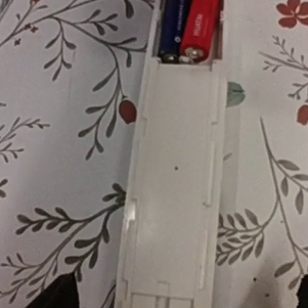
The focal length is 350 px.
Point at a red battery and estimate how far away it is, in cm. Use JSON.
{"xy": [203, 15], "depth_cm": 12.0}
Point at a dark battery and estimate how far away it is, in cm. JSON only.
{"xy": [175, 11], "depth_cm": 12.6}
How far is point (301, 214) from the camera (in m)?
0.12
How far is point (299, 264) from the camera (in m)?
0.11
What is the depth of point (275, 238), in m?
0.12
